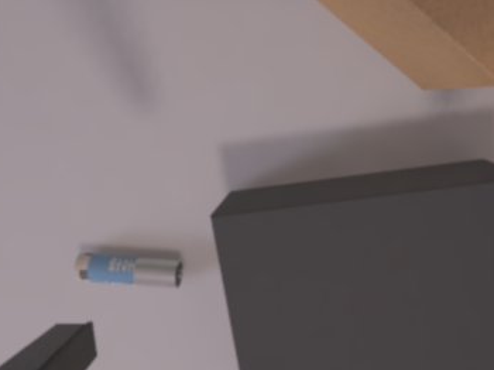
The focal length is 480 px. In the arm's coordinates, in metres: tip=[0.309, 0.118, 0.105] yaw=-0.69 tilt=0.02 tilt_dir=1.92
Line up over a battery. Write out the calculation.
Battery: at (129, 270)
Where the gripper would land: (304, 251)
Gap right in the image ≈ -0.086 m
Gap up in the image ≈ -0.022 m
Image right, in the arm's axes = (cos(yaw), sin(yaw)) = (cos(-0.69), sin(-0.69)) = (0.771, -0.637)
Image up, in the arm's axes = (-sin(yaw), cos(yaw)) = (0.637, 0.771)
Move = gap right × image right + gap up × image up = -0.086 × (0.771, -0.637) + (-0.022) × (0.637, 0.771) = (-0.080, 0.038) m
Target = tip + move = (0.309, 0.118) + (-0.080, 0.038) = (0.229, 0.156) m
Length of the move = √((-0.080)² + 0.038²) = 0.089 m
Lined up already (within 0.02 m)? 0.089 ≥ 0.02, so no
